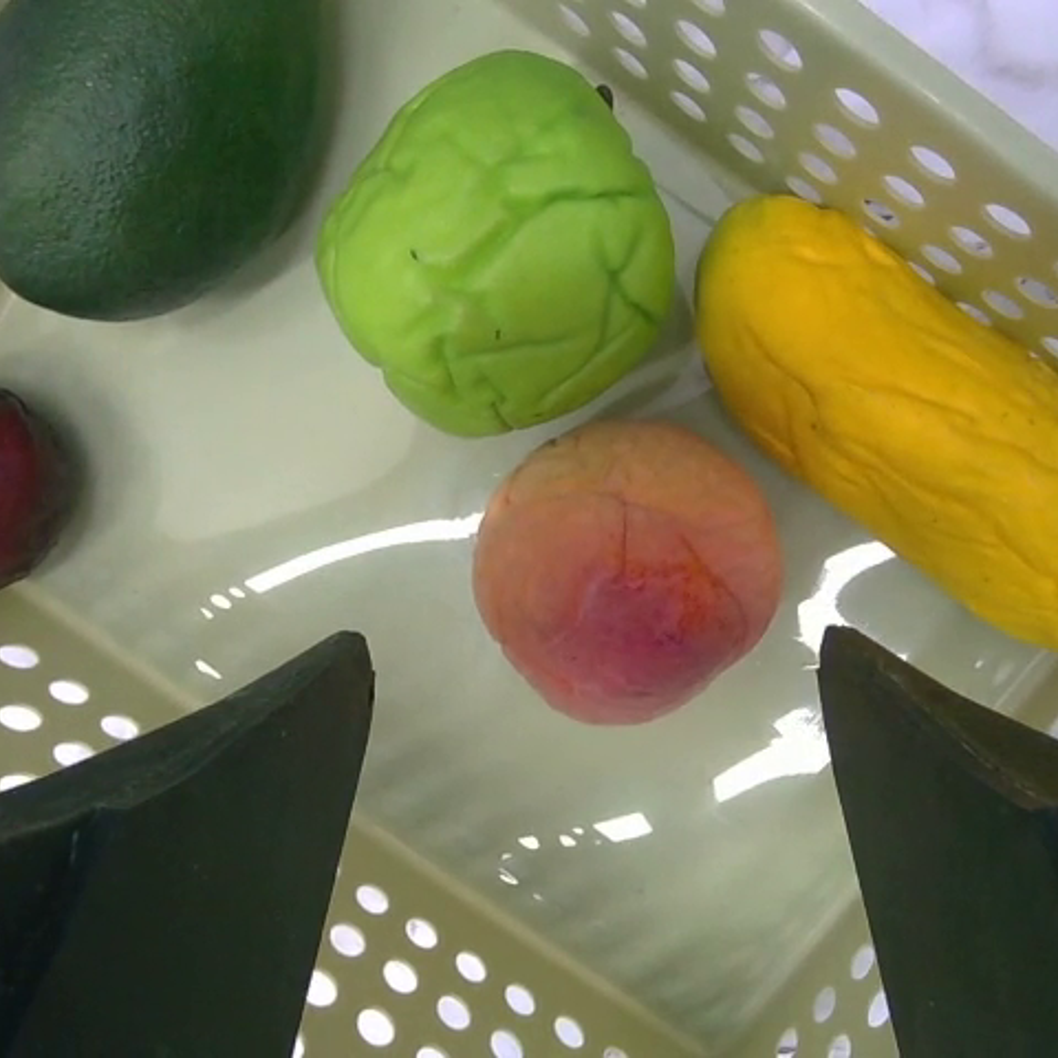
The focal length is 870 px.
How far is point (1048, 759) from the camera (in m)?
0.086
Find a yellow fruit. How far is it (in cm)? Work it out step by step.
Position in the image: (926, 428)
Endpoints: (860, 520), (1002, 335)
Span in pixels = √((1002 - 860)² + (520 - 335)²) = 233 px
Actual span ≈ 4.6 cm
Depth = focal length · actual span / span in pixels = 870 · 4.6 / 233 = 17.2 cm
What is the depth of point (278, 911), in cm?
10.6
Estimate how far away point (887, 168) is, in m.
0.146
